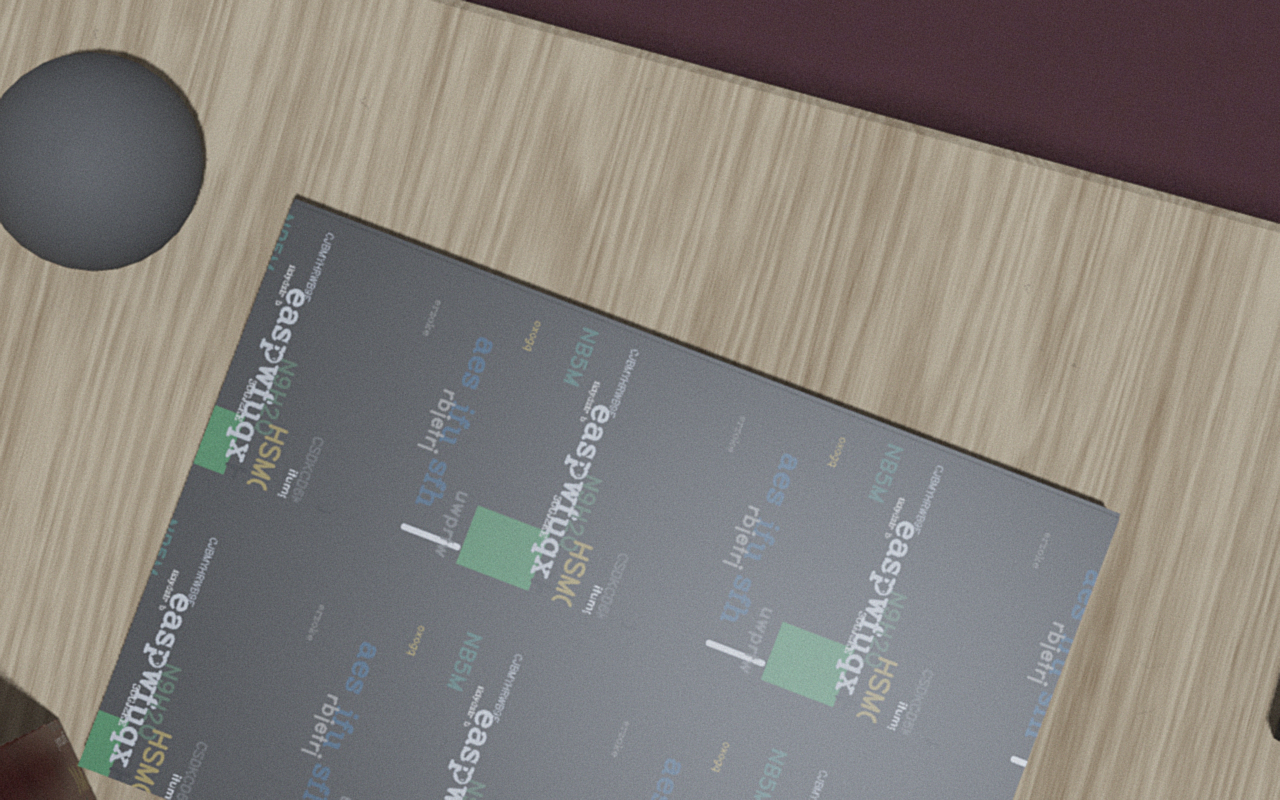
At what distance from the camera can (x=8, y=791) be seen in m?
0.48

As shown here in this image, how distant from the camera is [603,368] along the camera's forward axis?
516 mm

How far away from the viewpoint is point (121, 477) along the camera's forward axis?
1.747ft

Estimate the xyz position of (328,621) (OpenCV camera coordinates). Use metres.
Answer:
(-0.062, 0.044, 0.516)

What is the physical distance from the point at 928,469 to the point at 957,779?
0.06 metres

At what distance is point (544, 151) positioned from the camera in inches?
20.97

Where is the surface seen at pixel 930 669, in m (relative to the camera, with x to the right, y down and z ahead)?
(0.058, 0.053, 0.516)

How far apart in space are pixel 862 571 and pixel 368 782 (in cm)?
10.7

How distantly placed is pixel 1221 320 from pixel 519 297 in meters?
0.14

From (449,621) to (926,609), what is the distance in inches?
3.73

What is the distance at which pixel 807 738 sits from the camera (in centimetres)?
51.6

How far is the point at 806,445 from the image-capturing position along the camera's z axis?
1.694 ft

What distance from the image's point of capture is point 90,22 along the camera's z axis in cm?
53.3

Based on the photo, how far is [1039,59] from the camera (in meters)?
1.45
